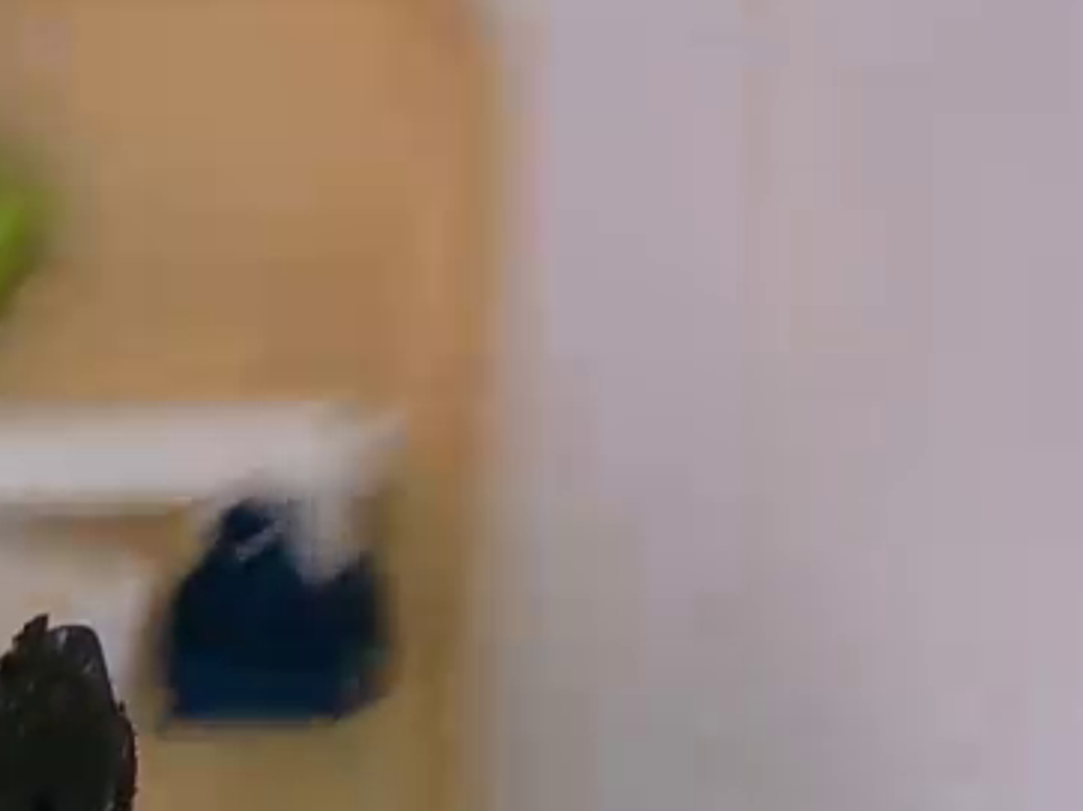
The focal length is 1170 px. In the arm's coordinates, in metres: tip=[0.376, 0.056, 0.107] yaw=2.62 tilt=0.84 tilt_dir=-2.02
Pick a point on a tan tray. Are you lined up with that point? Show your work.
Tan tray: pixel (261, 49)
Going straight down, the gripper lands at: (731, 714)
Gap right in the picture ≈ -0.104 m
Gap up in the picture ≈ 0.143 m
Picture right, in the arm's axes = (cos(yaw), sin(yaw)) = (cos(2.62), sin(2.62)) = (-0.867, 0.498)
Picture up, in the arm's axes = (-sin(yaw), cos(yaw)) = (-0.498, -0.867)
Move = gap right * picture right + gap up * picture up = -0.104 * (-0.867, 0.498) + 0.143 * (-0.498, -0.867) = (0.019, -0.176) m
Goal = tip + move = (0.376, 0.056) + (0.019, -0.176) = (0.395, -0.120) m
Distance to move = sqrt(0.019^2 + (-0.176)^2) = 0.177 m
Lined up (within 0.02 m)? 0.177 >= 0.02, so no
